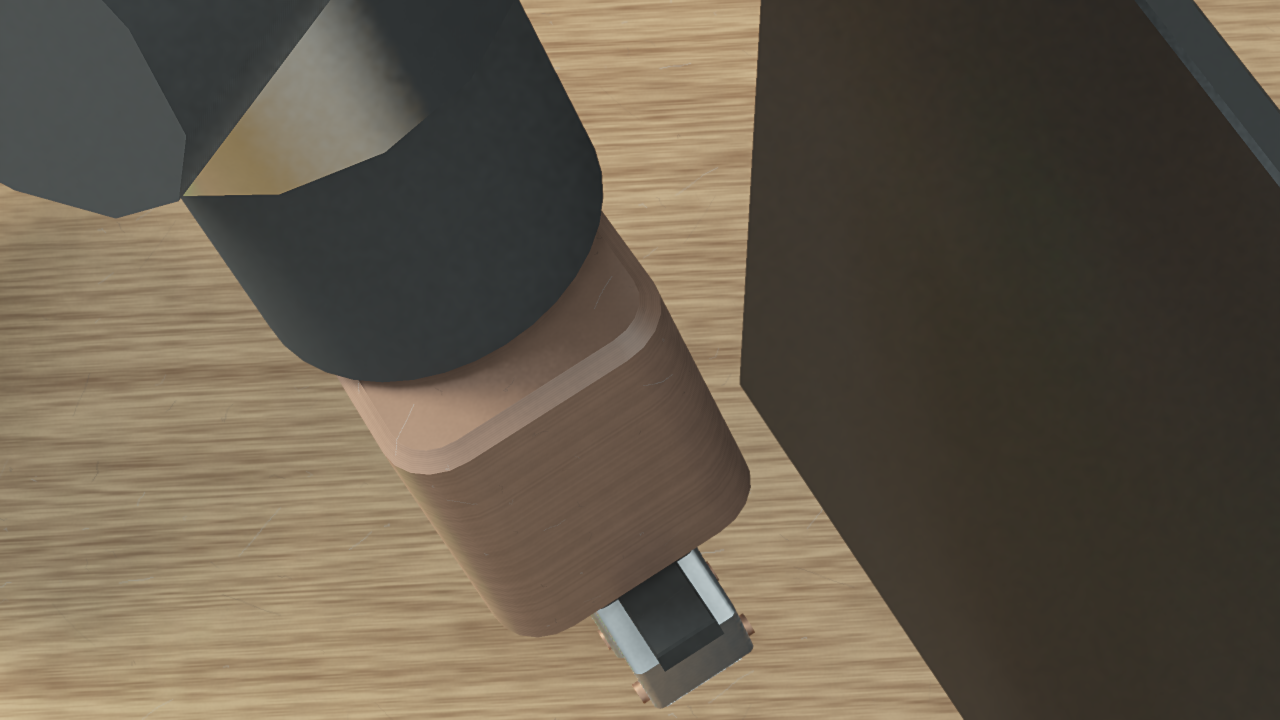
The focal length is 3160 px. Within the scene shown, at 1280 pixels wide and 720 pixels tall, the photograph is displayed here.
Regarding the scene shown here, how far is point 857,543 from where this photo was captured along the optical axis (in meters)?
0.795

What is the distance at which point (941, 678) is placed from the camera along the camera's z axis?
78.5 centimetres

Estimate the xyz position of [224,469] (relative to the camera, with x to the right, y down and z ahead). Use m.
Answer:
(-0.127, 0.034, 0.969)

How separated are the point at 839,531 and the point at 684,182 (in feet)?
0.766

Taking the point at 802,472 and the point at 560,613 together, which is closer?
the point at 560,613

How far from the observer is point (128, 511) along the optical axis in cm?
96.3

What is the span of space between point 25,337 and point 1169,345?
0.523m

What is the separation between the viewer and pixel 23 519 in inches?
37.86

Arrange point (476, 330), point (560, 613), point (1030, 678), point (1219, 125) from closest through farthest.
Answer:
point (1219, 125)
point (476, 330)
point (560, 613)
point (1030, 678)

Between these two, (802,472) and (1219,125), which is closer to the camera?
(1219,125)

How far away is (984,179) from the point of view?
23.33 inches

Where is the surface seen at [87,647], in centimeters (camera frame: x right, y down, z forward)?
(-16.5, 8.6, 94.3)

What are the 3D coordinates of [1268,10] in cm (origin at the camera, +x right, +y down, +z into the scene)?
(20.7, -11.5, 104.1)

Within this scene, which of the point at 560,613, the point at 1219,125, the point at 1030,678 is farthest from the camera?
the point at 1030,678

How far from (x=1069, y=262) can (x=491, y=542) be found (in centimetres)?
11.6

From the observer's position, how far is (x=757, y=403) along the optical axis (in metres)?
0.818

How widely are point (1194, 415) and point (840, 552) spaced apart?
0.406 meters

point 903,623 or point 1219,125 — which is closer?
point 1219,125

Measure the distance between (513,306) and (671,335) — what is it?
3.0 cm

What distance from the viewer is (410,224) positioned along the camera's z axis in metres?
0.514

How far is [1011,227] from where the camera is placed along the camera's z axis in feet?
1.942

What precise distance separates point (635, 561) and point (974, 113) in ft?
0.338

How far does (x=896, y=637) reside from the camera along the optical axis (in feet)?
3.095
